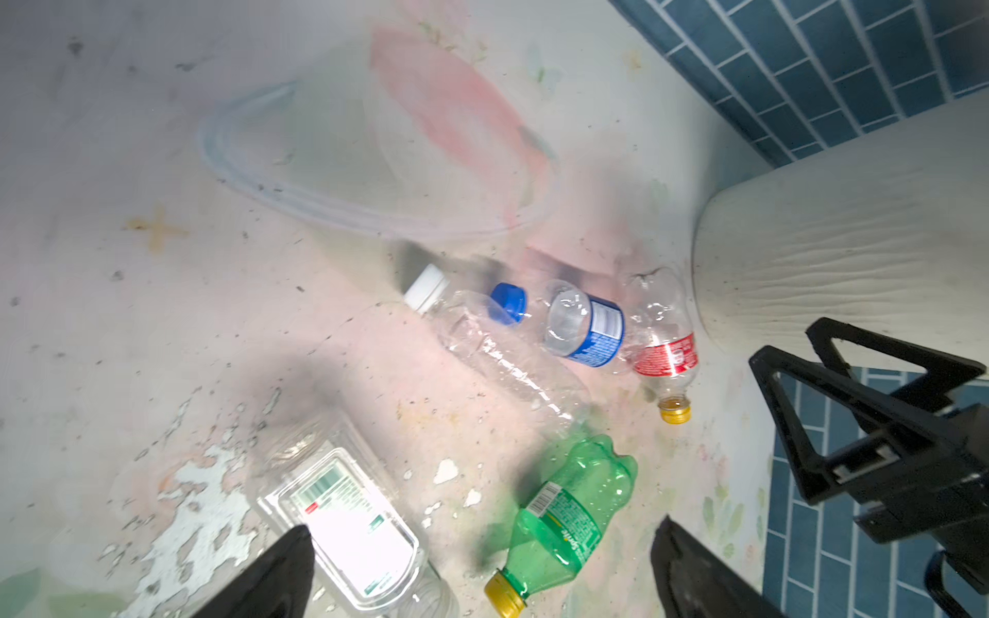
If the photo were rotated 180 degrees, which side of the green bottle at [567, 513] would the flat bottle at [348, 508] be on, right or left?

Right

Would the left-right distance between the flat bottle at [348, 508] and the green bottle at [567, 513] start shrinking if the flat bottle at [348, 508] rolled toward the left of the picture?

No

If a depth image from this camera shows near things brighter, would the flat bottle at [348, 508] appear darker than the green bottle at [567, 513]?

No

